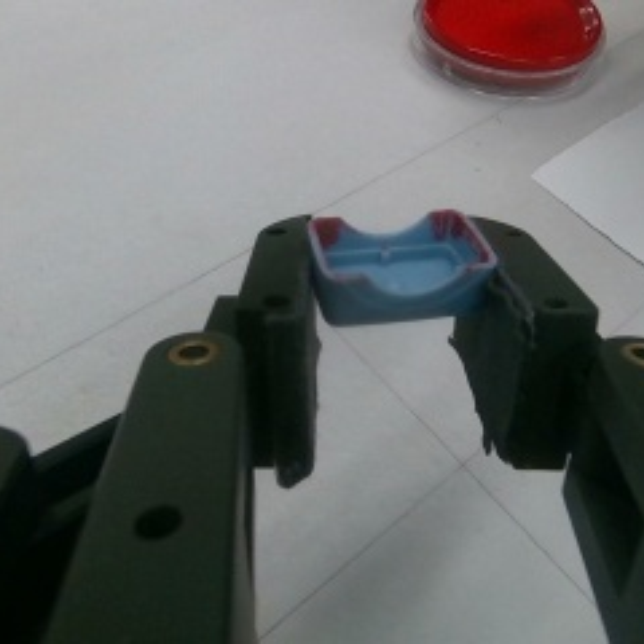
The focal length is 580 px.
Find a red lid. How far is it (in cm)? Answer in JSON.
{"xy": [513, 33], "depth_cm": 23.6}
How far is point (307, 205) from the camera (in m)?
0.194
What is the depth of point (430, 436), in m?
0.149
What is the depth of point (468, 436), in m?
0.149
